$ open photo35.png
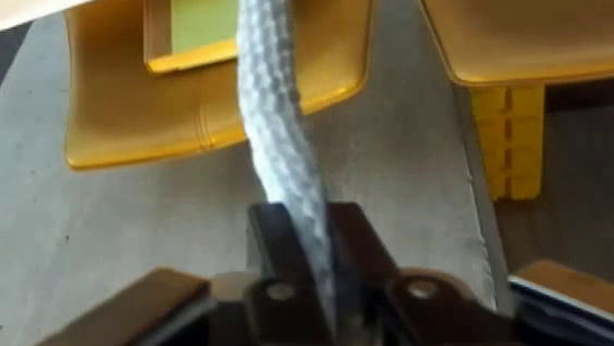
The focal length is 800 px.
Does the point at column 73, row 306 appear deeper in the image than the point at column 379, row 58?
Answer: no
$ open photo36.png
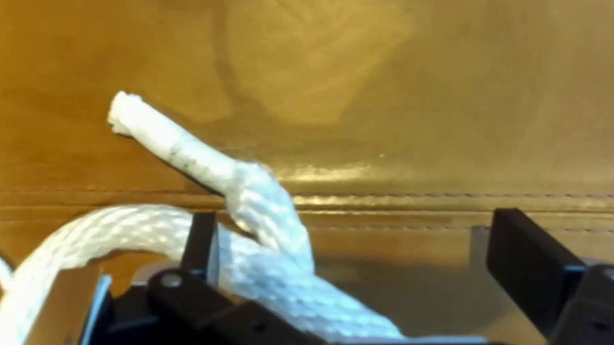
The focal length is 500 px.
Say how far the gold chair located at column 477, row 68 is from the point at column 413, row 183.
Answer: The direct distance between the gold chair located at column 477, row 68 and the point at column 413, row 183 works out to 48 millimeters.
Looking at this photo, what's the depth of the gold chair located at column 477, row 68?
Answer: From the viewpoint of this photo, the gold chair located at column 477, row 68 is 187 millimeters away.
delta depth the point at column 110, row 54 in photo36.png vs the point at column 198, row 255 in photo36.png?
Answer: The depth of the point at column 110, row 54 in photo36.png exceeds that of the point at column 198, row 255 in photo36.png by 62 millimeters.
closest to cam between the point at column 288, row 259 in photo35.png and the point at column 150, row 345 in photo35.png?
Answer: Of the point at column 288, row 259 in photo35.png and the point at column 150, row 345 in photo35.png, the camera is closer to the point at column 150, row 345 in photo35.png.
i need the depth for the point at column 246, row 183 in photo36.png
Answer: The z-distance from the camera to the point at column 246, row 183 in photo36.png is 175 millimeters.
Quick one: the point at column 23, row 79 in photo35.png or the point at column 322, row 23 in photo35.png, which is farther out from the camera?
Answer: Ranking the point at column 322, row 23 in photo35.png and the point at column 23, row 79 in photo35.png by depth, the farther comes out as the point at column 23, row 79 in photo35.png.
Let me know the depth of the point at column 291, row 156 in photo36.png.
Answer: The point at column 291, row 156 in photo36.png appears at a camera distance of 190 millimeters.
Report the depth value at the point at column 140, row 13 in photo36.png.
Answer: The camera is separated from the point at column 140, row 13 in photo36.png by 189 millimeters.
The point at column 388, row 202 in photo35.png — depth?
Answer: The image puts the point at column 388, row 202 in photo35.png at a depth of 973 millimeters.
